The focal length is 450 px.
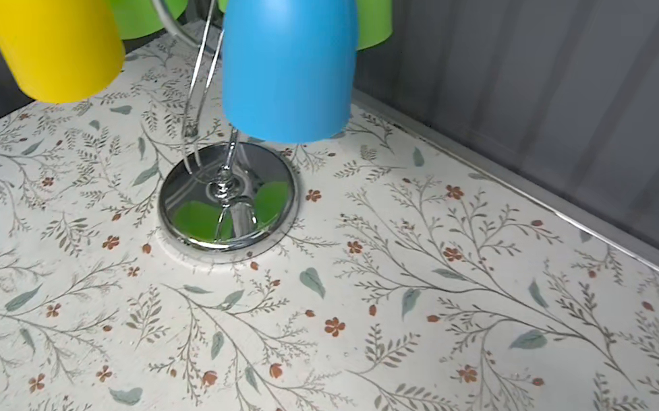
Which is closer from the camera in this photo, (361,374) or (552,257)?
(361,374)

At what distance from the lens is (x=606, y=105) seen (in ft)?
1.448

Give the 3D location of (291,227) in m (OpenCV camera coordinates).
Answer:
(-0.042, 0.020, 0.456)

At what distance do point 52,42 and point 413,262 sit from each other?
338 mm

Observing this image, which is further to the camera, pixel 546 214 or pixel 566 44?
pixel 546 214

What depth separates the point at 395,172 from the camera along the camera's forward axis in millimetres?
510

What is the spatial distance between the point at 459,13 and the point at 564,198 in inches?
8.55

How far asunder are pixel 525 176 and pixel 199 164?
0.364 meters

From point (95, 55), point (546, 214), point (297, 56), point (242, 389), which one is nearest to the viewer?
point (297, 56)

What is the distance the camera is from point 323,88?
0.245 metres

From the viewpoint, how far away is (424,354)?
38.2 cm

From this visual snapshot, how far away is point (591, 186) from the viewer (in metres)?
0.496

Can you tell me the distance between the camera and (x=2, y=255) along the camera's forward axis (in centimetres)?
42.1

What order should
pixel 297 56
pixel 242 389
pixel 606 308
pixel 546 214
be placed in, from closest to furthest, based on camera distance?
pixel 297 56 → pixel 242 389 → pixel 606 308 → pixel 546 214

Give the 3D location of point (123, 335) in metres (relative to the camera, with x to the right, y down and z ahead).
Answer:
(-0.180, 0.105, 0.377)

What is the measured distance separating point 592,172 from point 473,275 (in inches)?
6.60

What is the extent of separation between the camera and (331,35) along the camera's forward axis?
0.231m

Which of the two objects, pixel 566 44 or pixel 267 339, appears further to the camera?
pixel 566 44

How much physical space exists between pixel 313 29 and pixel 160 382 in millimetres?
282

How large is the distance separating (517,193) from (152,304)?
15.02 inches

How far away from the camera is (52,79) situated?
11.41 inches

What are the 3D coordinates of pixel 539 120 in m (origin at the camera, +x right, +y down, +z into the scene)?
(0.210, -0.083, 0.492)

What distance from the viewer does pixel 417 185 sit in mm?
499
